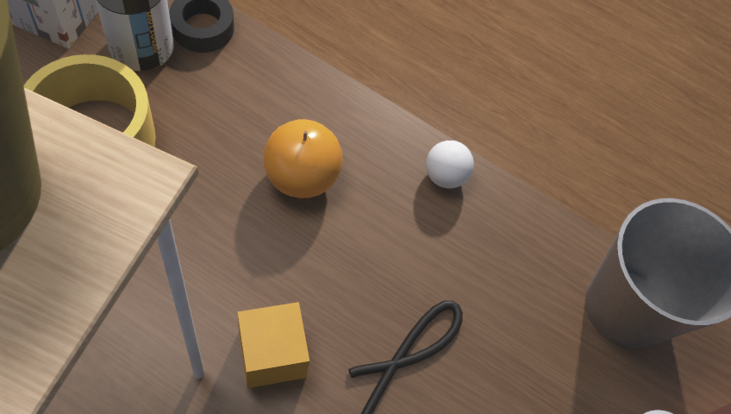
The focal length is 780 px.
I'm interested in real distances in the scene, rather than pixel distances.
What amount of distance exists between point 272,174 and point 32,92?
0.926ft

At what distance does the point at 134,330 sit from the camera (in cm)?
55.0

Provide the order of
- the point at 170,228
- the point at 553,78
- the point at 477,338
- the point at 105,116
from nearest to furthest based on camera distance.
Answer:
1. the point at 170,228
2. the point at 477,338
3. the point at 105,116
4. the point at 553,78

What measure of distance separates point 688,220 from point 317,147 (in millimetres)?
268

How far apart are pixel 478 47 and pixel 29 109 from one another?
1446mm

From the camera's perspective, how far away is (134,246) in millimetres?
282

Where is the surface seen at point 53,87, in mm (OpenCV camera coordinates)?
(-237, -91, 596)

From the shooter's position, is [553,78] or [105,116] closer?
[105,116]

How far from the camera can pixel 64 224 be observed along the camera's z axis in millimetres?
283

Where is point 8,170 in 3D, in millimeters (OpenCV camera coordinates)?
(-110, -11, 242)

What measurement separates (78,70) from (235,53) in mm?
133

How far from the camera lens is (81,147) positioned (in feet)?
0.977

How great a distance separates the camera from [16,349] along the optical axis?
26.1 cm

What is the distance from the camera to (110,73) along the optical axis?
0.598 meters

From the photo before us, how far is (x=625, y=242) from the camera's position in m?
0.573

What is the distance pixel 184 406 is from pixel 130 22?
28.6cm

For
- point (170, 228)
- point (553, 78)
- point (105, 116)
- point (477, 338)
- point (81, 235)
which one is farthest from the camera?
point (553, 78)

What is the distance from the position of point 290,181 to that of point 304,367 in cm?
13.7

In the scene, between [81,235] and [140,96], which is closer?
[81,235]

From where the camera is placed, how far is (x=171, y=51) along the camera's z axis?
0.652m

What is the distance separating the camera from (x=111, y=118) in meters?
0.626

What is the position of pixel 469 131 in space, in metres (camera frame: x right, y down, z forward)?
(0.207, -0.150, 1.565)
